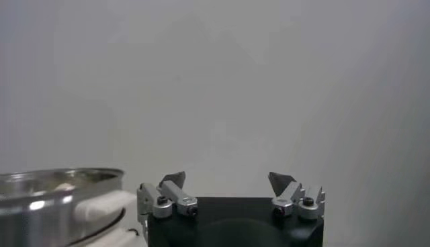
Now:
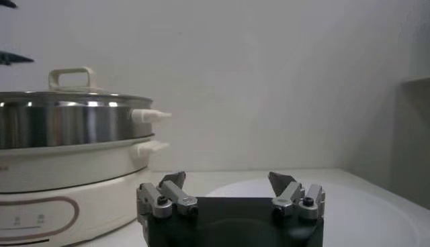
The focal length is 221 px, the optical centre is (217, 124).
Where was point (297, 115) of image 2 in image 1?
[315, 174]
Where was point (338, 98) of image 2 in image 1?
[369, 153]
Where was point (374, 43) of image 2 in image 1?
[414, 86]
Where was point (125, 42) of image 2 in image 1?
[121, 90]
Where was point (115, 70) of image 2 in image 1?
[110, 119]
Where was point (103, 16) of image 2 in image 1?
[101, 63]
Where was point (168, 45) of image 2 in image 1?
[166, 93]
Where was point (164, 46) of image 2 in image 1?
[161, 93]
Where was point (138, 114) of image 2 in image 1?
[83, 210]
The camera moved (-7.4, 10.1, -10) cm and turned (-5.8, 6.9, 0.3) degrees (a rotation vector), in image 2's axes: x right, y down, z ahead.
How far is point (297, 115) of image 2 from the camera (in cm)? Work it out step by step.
Same point in image 1: (315, 174)
Lens distortion: small
Without the rotation = (315, 174) rotated by (5.8, -6.9, -0.3) degrees = (283, 149)
Shift in y = 149 - 115 = 34 px
Pixels from centre = 149 - 124 = 25 px
Depth = (focal length * move down - pixels from centre * move ahead) / shift = (221 * 10.1 - 25 * (-10)) / 34 = (2232.1 - (-250)) / 34 = 2482.1 / 34 = 73.0 cm
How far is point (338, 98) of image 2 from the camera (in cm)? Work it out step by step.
Same point in image 1: (369, 153)
Lens distortion: small
Without the rotation = (369, 153) rotated by (5.8, -6.9, -0.3) degrees = (332, 129)
Shift in y = 129 - 98 = 31 px
Pixels from centre = 129 - 124 = 5 px
Depth = (focal length * move down - pixels from centre * move ahead) / shift = (221 * 10.1 - 5 * (-10)) / 31 = (2232.1 - (-50)) / 31 = 2282.1 / 31 = 73.6 cm
